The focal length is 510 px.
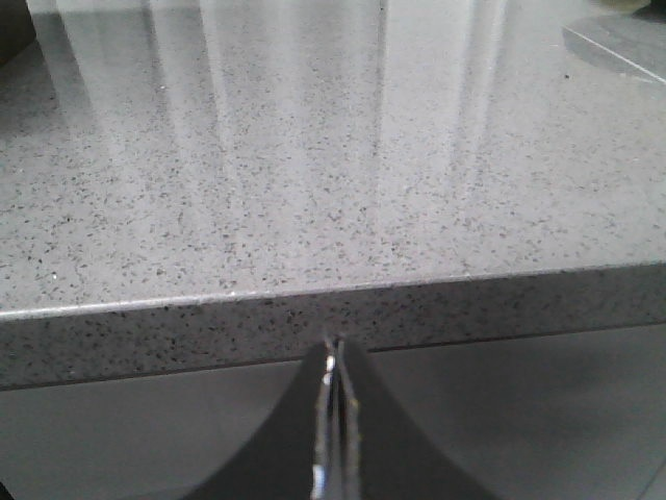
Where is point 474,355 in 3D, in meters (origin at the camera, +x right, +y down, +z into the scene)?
(0.062, 0.053, 0.233)

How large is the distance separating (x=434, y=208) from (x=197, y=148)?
0.475ft

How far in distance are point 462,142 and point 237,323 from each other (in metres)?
0.181

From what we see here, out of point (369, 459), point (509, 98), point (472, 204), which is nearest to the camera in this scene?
point (369, 459)

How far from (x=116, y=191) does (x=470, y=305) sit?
0.184 metres

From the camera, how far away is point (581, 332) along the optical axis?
0.770ft

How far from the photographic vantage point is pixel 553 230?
236mm

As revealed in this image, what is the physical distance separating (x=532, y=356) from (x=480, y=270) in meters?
0.056

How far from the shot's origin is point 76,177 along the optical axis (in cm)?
27.4

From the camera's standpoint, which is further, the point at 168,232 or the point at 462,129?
the point at 462,129

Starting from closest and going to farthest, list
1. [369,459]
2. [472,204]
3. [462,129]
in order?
1. [369,459]
2. [472,204]
3. [462,129]

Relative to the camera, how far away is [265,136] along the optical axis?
0.313 metres

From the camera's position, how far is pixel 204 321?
0.204 metres

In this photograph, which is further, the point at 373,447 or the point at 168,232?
the point at 168,232

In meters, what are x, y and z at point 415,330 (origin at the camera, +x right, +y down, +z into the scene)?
(0.034, 0.040, 0.221)

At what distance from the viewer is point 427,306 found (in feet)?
0.706

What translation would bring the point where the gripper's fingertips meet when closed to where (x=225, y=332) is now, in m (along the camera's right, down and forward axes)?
(-0.046, 0.006, 0.091)

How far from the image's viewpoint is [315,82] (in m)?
0.389

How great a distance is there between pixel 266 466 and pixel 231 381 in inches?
6.32

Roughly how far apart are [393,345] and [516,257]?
0.065m

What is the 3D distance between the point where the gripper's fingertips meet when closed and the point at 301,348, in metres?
0.102

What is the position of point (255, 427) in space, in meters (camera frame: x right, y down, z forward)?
(-0.038, 0.088, 0.238)

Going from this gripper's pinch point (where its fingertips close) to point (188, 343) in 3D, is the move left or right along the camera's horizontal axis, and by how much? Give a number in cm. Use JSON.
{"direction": "left", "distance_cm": 6.1}

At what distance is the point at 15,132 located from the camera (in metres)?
0.318

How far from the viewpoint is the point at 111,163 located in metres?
0.287

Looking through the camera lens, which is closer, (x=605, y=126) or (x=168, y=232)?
(x=168, y=232)

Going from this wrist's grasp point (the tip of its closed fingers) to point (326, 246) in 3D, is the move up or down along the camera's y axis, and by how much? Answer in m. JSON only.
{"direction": "up", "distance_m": 0.029}
